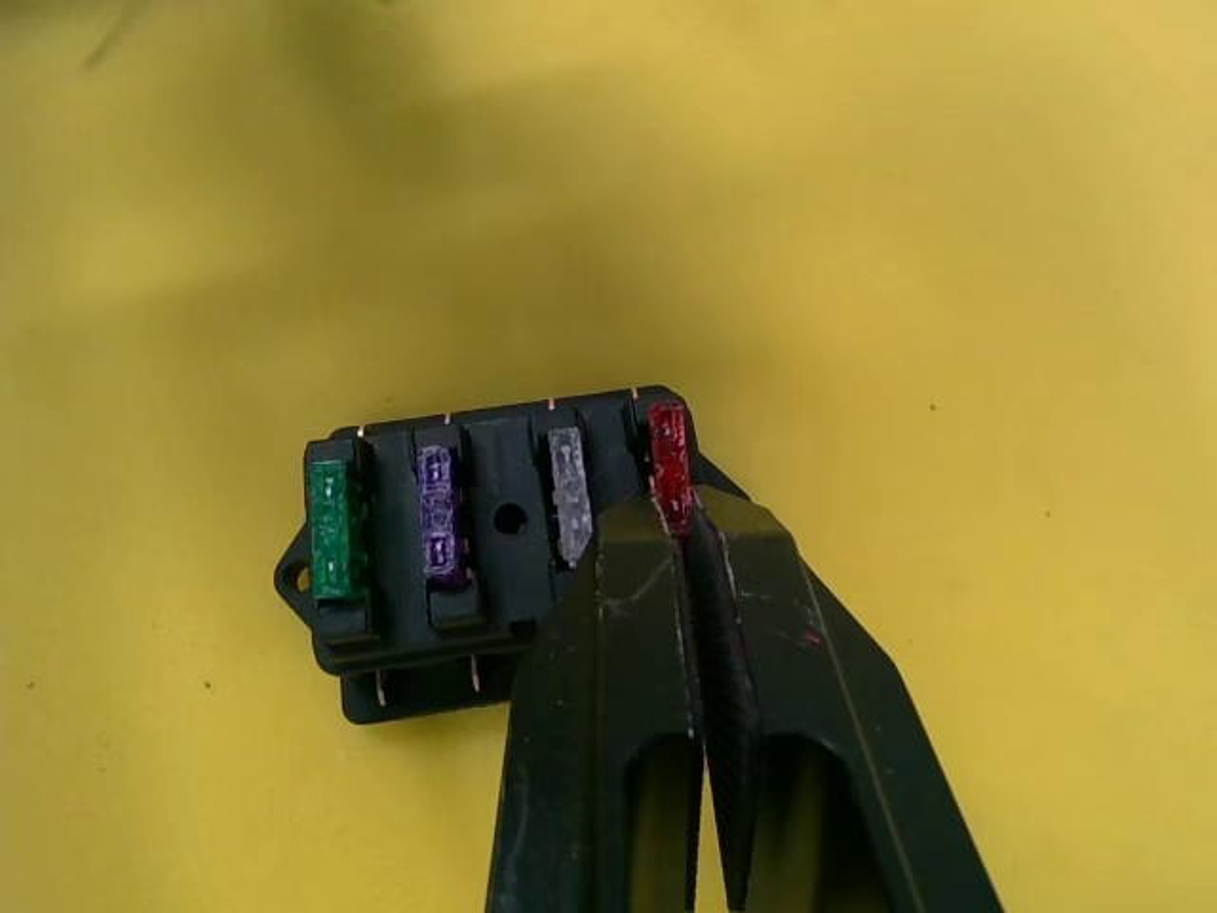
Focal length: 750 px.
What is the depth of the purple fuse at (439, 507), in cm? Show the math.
True size ≈ 2.1 cm
Edges: (435, 445), (445, 584)
Size in pixels = √((445 − 435)² + (584 − 445)²) = 139 px
Distance = focal length × true size / size in pixels = 750 × 2.1 / 139 = 11.3 cm
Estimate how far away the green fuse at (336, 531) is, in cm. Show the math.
True size ≈ 2.0 cm
Edges: (335, 461), (338, 597)
Size in pixels = √((338 − 335)² + (597 − 461)²) = 136 px
Distance = focal length × true size / size in pixels = 750 × 2.0 / 136 = 11.0 cm
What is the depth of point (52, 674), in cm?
12.0
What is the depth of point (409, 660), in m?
0.111
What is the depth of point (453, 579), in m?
0.107
